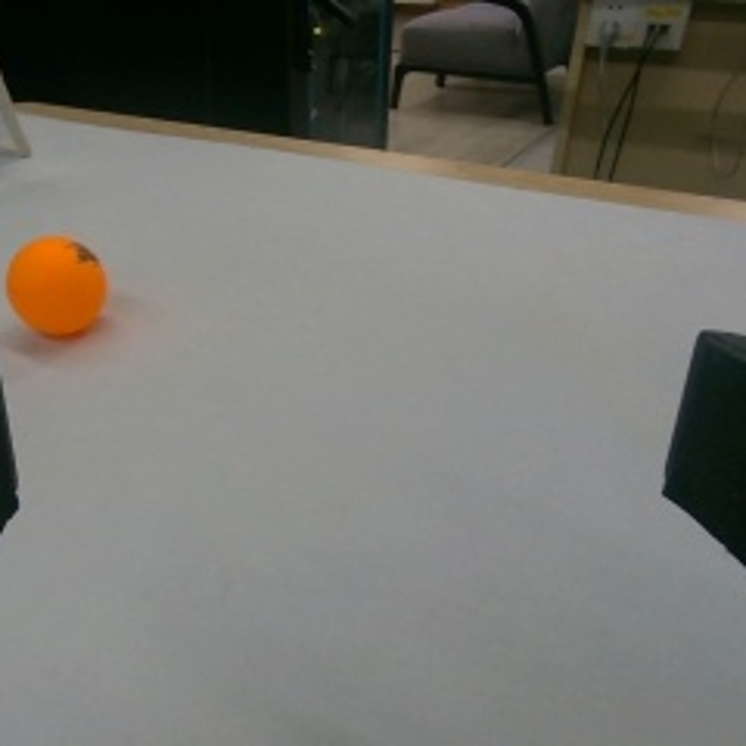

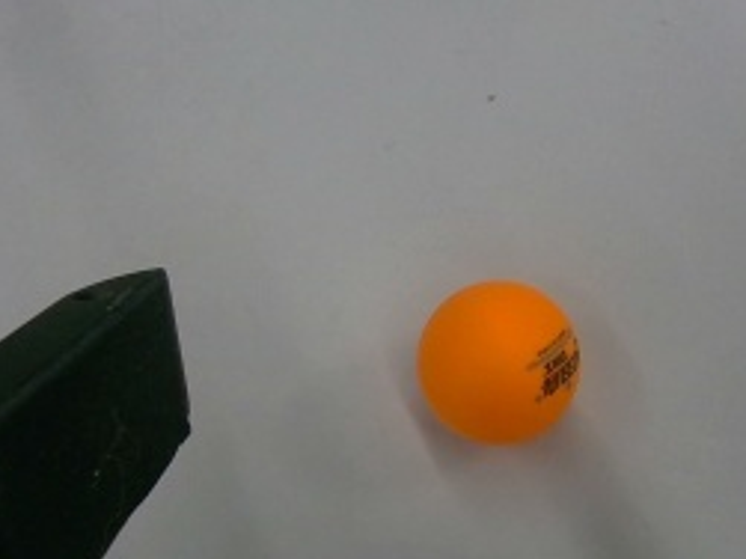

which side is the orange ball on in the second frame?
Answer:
right
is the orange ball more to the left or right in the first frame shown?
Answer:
left
